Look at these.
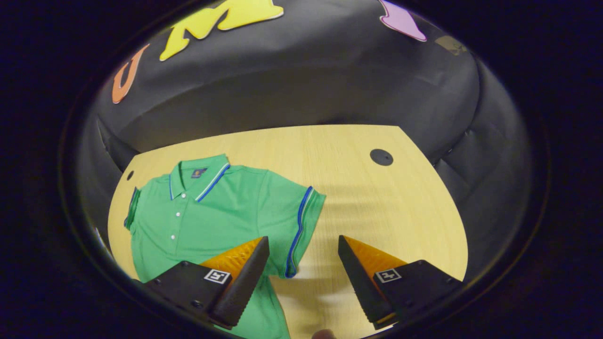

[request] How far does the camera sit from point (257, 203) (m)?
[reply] 0.234m
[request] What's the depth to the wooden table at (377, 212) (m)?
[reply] 0.206m
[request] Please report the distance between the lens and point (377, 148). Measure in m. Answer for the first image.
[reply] 0.316m
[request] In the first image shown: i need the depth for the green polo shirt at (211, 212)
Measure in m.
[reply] 0.215m
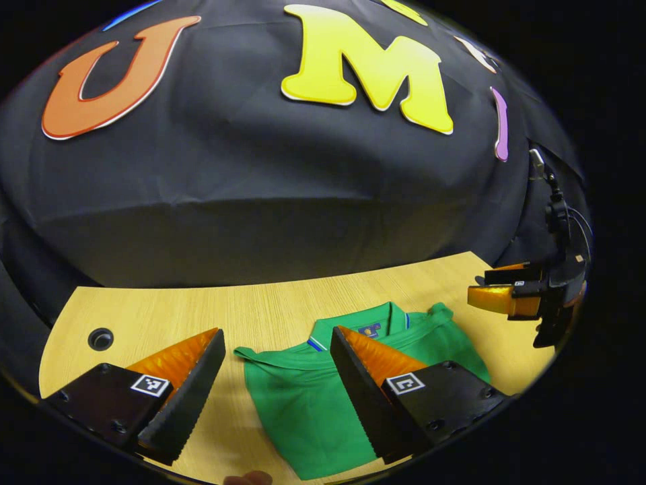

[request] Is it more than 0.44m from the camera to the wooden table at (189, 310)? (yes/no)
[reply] no
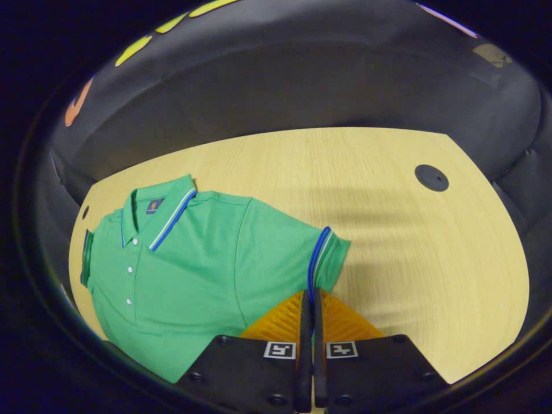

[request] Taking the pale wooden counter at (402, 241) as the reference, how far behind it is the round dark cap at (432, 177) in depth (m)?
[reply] 0.039m
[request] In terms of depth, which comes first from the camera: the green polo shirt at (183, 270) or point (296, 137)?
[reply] the green polo shirt at (183, 270)
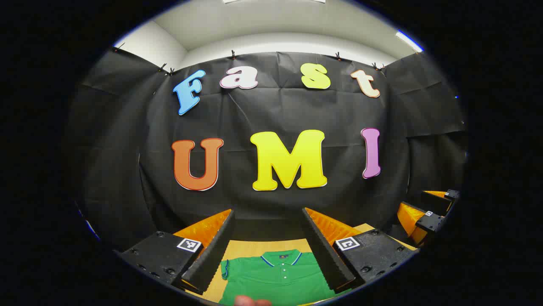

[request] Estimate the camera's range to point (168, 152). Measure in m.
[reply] 0.598m
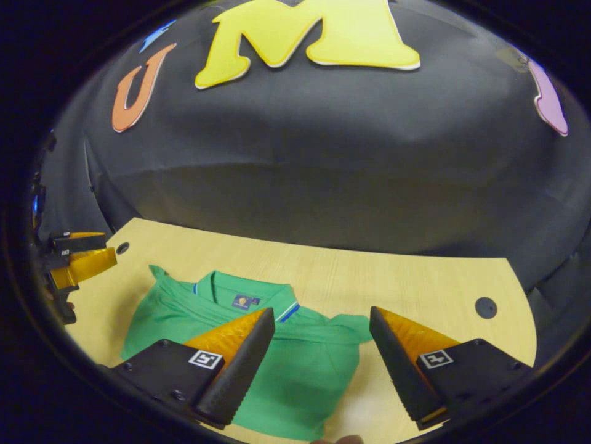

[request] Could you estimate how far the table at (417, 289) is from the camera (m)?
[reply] 0.257m
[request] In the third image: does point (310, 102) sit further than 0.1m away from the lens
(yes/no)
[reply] yes
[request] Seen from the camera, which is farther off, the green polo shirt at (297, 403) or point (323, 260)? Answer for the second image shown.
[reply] point (323, 260)
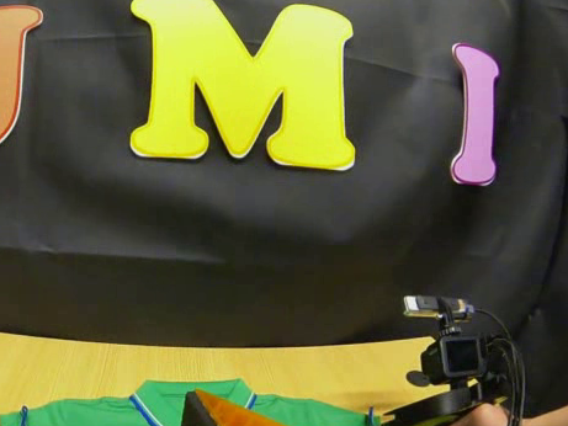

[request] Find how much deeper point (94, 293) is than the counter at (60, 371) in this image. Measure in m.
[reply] 0.089m
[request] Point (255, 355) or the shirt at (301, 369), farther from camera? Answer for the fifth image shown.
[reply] the shirt at (301, 369)
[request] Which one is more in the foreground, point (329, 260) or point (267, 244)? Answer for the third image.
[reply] point (329, 260)
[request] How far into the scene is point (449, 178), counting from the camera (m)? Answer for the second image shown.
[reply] 0.380m
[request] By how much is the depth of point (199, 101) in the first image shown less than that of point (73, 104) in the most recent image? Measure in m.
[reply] 0.207m
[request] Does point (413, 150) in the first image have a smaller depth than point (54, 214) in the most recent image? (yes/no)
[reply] yes
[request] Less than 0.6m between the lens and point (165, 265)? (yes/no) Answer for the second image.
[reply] yes
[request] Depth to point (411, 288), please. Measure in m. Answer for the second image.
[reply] 0.416m
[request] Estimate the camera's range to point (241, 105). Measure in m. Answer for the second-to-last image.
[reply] 0.239m
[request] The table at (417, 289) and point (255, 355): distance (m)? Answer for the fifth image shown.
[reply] 0.280m
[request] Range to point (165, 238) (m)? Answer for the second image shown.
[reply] 0.255m
